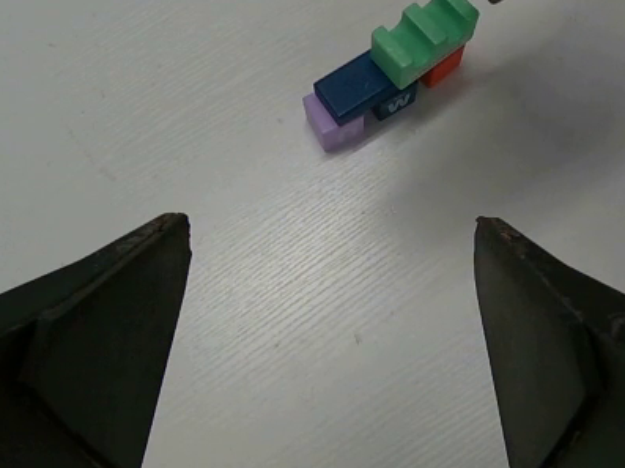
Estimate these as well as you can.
1. Which way in the image, up or down, should the robot move the green block seen at (433, 29) to put it at the lilac block seen at (332, 134)?
Down
2. Moving the green block seen at (433, 29) horizontally to reach the lilac block seen at (332, 134): right or left?
Left
3. I'm curious, is the dark blue brick seen at (356, 87) narrower than 3 centimeters?
Nope
4. With respect to the dark blue brick seen at (356, 87), what is the relative position of the green block seen at (433, 29) along the camera's left/right, up/down and forward/back axes?
4.4 centimeters right, 3.1 centimeters up, 2.1 centimeters back
5. is the green block seen at (433, 29) more than 7 centimeters across
Nope
